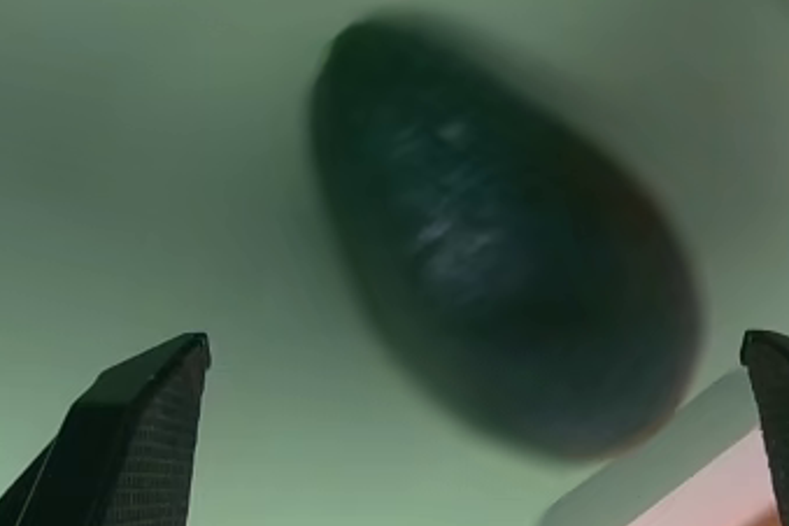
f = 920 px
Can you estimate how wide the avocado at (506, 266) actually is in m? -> 0.058 meters
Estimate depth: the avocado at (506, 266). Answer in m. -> 0.174 meters
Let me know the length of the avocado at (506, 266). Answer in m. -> 0.103 meters
